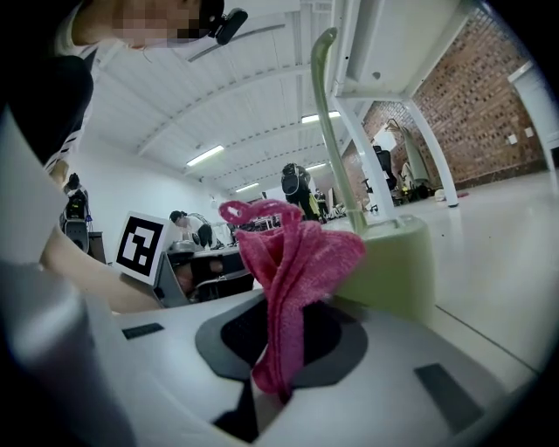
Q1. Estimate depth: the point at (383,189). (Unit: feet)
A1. 1.5 feet.

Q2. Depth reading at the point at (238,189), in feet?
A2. 20.8 feet.

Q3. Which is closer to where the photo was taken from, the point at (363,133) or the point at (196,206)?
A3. The point at (363,133).

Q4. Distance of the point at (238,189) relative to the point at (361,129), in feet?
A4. 21.5 feet.

